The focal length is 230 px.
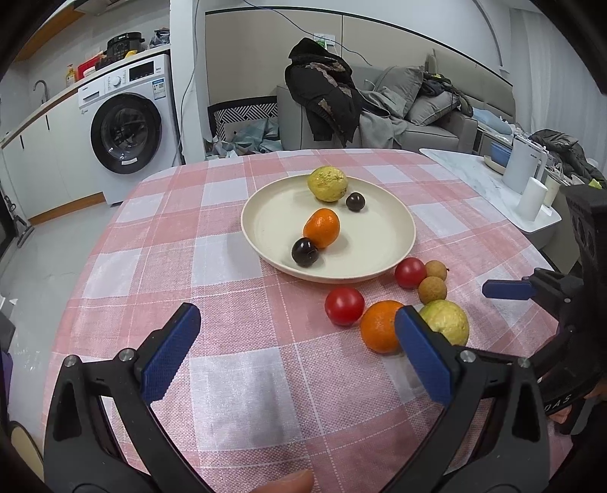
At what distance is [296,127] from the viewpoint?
1.422 m

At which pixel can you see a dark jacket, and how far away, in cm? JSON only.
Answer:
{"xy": [326, 94], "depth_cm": 112.5}

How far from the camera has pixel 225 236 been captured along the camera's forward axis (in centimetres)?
33.8

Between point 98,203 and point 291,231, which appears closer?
point 291,231

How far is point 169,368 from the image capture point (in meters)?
0.073

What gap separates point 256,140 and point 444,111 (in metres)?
1.729

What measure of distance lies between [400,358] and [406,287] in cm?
9.0

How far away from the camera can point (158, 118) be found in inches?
47.24

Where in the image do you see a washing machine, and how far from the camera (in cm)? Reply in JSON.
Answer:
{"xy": [125, 129], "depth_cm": 118.9}

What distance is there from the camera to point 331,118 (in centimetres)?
118.6

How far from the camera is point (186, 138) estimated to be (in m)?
1.429

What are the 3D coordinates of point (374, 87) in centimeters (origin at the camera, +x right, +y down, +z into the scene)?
(71.5, -141.5, 176.8)

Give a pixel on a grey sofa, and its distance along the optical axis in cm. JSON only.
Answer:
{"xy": [430, 137], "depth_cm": 149.7}

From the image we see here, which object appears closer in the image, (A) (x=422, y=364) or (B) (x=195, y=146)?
(A) (x=422, y=364)

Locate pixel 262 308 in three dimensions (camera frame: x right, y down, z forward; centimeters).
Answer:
(-3.8, 7.6, 24.5)

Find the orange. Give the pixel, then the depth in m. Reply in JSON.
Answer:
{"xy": [379, 330], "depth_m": 0.189}

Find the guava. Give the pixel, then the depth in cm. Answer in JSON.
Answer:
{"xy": [446, 320], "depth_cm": 16.5}

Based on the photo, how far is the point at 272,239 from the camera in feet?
1.063

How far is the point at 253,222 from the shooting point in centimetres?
34.1

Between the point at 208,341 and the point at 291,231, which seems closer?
the point at 208,341

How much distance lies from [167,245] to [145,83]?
4.798ft

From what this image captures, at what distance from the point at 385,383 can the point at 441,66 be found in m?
3.030
